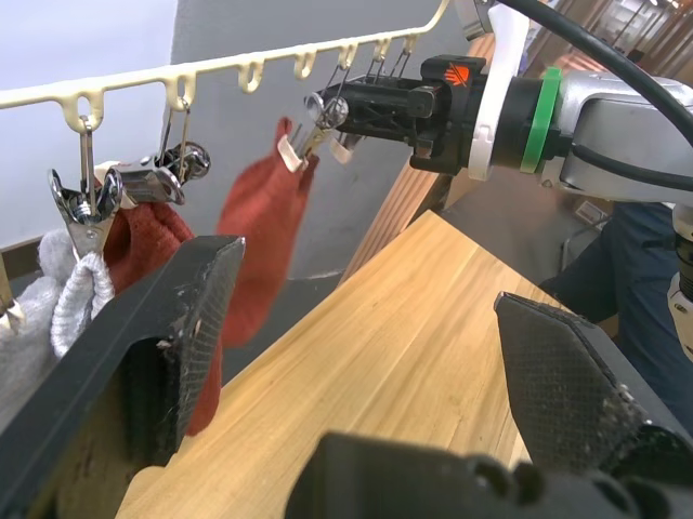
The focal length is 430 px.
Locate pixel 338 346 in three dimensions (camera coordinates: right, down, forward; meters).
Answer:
(-0.012, 0.084, 0.428)

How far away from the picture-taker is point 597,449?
6.7 centimetres

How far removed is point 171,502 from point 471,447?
0.802ft

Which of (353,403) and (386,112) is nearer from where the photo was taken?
(386,112)

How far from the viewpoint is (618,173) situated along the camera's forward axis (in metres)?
0.189

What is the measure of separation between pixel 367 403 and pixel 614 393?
0.338m

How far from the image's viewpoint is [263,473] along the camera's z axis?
0.321m

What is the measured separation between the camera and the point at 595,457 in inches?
2.64

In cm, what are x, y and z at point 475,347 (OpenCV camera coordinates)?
(13.5, 9.2, 46.1)

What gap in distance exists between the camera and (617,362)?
72mm

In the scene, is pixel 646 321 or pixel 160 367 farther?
pixel 646 321

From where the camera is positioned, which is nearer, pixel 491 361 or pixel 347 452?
pixel 347 452

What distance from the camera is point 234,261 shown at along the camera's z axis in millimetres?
93

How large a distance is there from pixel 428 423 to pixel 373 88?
295 mm

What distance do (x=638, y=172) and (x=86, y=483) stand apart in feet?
0.714

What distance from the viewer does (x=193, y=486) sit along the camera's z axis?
305mm

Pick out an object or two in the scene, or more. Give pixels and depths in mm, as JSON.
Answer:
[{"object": "clip", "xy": [315, 120], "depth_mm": 209}]

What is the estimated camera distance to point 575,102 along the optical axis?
0.192 meters
